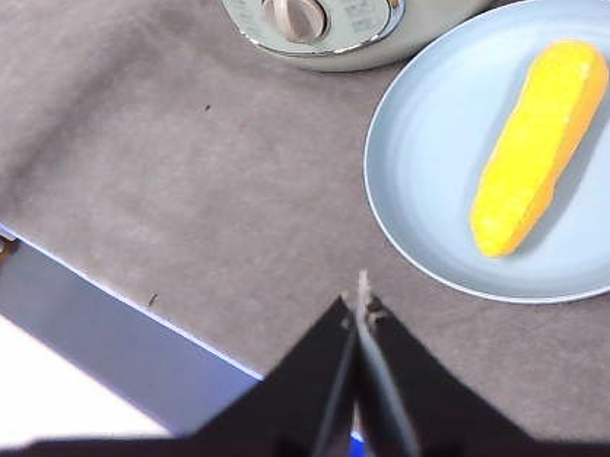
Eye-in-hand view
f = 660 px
1. How wide is the corn, so I know how far to open the claw? No need to be exact. Say it as you would aloud.
Four centimetres.
2. How long would the corn be if I held it up to a ruler? No need to be exact. Say it as you would aloud.
Thirteen centimetres.
3. Quick one: depth of the knob? No need to be exact. Say it as you would aloud.
Forty centimetres.
4. Report the point-to-point distance between the corn near column 566, row 82 and the knob near column 296, row 16. No need to be exact. Say it as you would aloud.
Sixteen centimetres.
